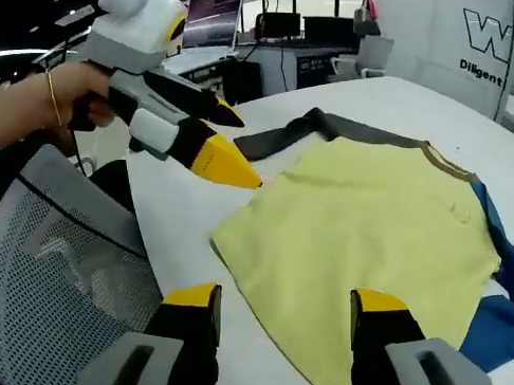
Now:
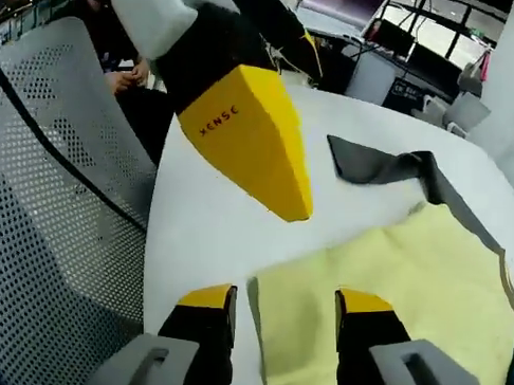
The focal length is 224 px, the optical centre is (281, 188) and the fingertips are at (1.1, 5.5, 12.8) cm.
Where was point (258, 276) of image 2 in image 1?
[212, 235]
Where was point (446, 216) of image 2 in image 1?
[346, 143]
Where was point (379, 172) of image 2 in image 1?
[274, 145]
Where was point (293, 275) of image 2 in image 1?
[233, 225]
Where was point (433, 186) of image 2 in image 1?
[327, 130]
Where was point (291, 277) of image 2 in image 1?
[232, 226]
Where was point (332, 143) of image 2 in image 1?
[238, 143]
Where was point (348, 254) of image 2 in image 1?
[265, 201]
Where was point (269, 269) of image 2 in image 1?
[218, 228]
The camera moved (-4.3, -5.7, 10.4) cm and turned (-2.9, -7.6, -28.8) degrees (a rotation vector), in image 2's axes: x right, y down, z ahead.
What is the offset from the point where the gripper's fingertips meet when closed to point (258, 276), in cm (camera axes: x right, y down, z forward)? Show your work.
Match in image 1: (212, 235)
Lens distortion: small
Corrected for the turn = (212, 235) rotated by (2.9, 7.6, 28.8) degrees = (232, 192)
Shift in y = 192 - 276 = -84 px
Pixels from centre = 192 - 188 = 4 px
Depth = (focal length * move down - pixels from centre * move ahead) / shift = (224 * (-5.7) - 4 * 10.4) / (-84) = (-1276.8 - 41.6) / (-84) = -1318.4 / (-84) = 15.7 cm
Right of the camera ≈ -1.7 cm
Down from the camera ≈ 6.6 cm
From the fingertips = (right, down, depth) - fingertips = (-1.7, 6.6, 15.7) - (1.1, 5.5, 12.8) = (-2.8, 1.1, 2.9) cm
Between the fingers? no
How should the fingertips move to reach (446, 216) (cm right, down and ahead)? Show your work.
Match in image 1: (346, 143)
Lens distortion: too large to triangulate
Depth ≈ 24.6 cm
Right of the camera ≈ 22.8 cm
Down from the camera ≈ 3.9 cm
From the fingertips = (right, down, depth) - fingertips = (22.8, 3.9, 24.6) - (1.1, 5.5, 12.8) = (21.7, -1.6, 11.8) cm
Between the fingers? no
